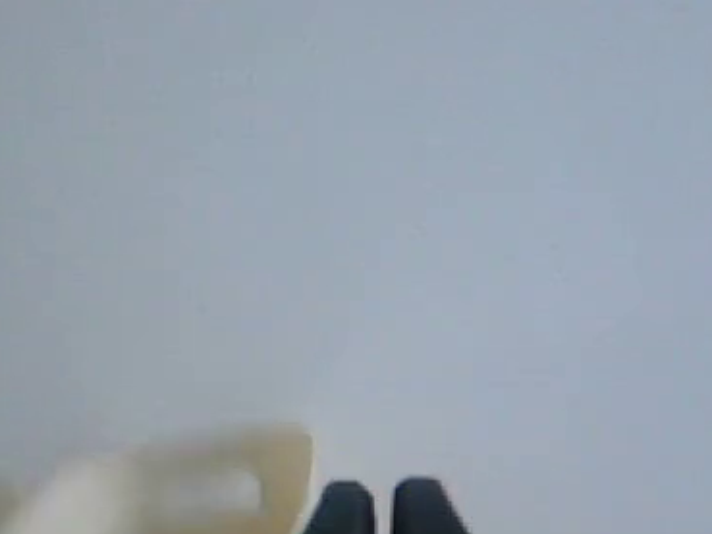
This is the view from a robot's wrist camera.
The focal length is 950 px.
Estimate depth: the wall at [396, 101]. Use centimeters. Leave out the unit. 63.8
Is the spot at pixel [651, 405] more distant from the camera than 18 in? yes
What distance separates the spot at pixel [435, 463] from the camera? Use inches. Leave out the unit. 26.9
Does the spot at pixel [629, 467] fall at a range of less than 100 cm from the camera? yes
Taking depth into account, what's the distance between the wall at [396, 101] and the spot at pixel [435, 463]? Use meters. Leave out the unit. 0.259
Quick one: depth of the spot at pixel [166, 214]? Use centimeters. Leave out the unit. 65.2
